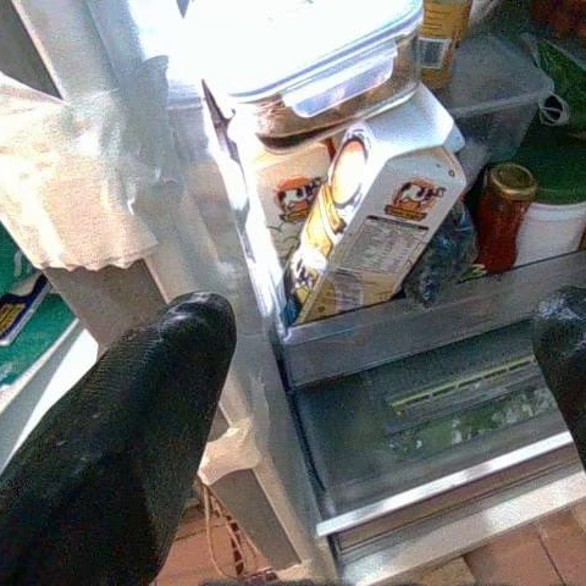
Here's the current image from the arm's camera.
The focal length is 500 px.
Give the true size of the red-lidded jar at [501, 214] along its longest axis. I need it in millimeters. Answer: approximately 97mm
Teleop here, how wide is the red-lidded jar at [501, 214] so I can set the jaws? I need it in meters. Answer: approximately 0.036m
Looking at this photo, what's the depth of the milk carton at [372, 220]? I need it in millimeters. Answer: approximately 340mm
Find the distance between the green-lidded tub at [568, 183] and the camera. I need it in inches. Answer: approximately 16.0in
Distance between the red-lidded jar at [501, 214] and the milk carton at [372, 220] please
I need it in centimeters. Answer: approximately 11.9cm
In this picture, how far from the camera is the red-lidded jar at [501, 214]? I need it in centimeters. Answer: approximately 39.6cm
